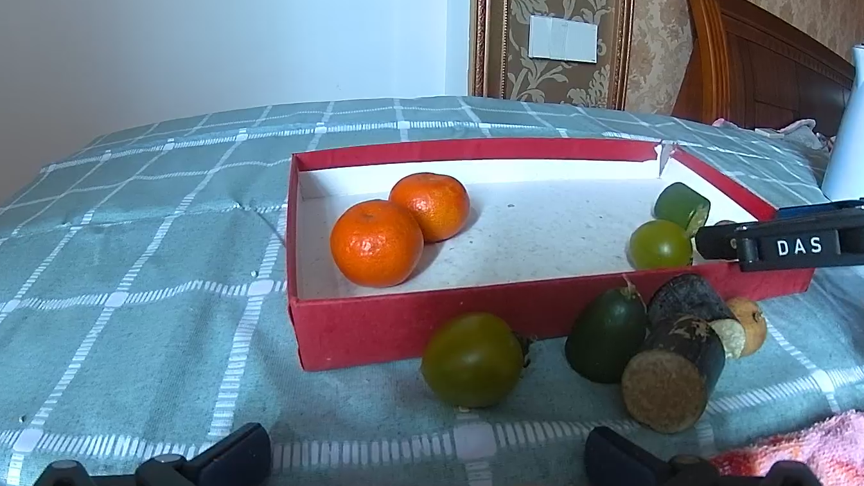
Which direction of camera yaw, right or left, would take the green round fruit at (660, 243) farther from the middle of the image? Left
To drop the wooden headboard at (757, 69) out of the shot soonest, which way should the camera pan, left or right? Left
